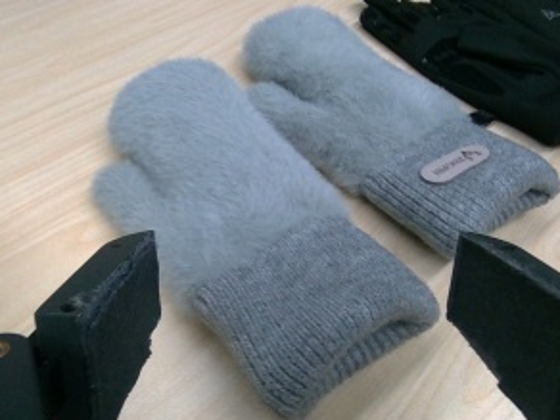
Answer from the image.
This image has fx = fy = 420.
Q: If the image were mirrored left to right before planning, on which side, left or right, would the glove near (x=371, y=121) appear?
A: left
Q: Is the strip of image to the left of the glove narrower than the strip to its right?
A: no
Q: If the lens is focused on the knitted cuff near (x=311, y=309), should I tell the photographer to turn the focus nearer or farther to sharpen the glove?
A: farther
